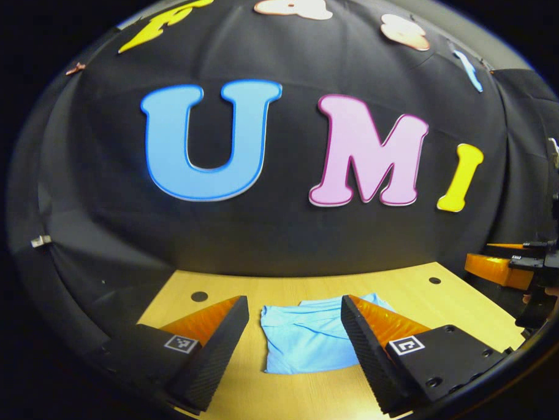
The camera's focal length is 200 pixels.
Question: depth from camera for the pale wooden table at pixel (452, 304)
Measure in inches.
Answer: About 17.0in.

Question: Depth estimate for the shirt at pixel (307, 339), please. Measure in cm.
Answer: Looks like 40.4cm.

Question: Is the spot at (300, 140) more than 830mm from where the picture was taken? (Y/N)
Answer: N

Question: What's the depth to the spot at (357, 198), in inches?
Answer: About 19.1in from the camera.

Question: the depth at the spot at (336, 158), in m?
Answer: Looks like 0.424m.

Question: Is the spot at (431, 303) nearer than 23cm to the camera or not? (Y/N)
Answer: N

